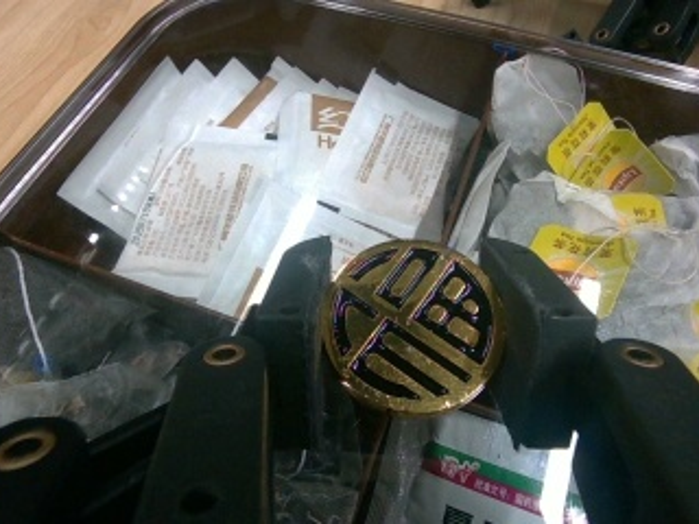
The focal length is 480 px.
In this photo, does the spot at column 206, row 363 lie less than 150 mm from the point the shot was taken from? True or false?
true

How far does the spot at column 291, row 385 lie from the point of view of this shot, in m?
0.075

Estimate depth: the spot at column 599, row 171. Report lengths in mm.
162

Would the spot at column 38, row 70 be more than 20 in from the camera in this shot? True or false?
false

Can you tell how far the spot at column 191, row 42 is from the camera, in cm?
18.6

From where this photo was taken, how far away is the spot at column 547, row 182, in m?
0.157

